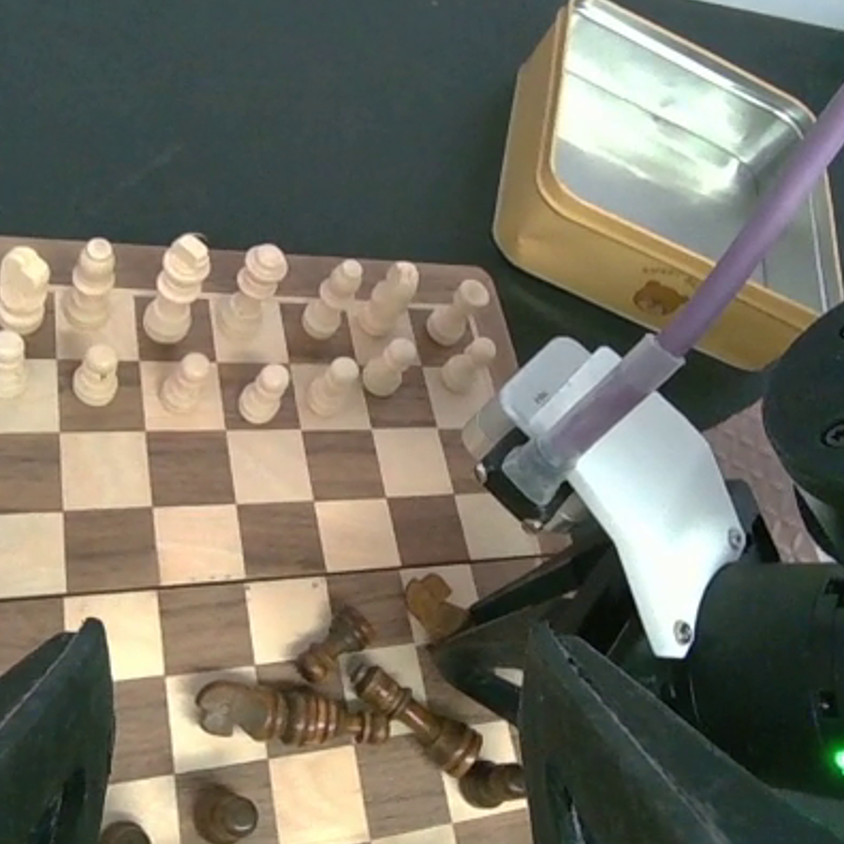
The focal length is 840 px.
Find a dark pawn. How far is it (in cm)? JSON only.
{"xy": [223, 817], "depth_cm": 25.1}
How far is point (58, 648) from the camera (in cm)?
8.4
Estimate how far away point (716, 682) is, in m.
0.205
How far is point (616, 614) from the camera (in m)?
0.234
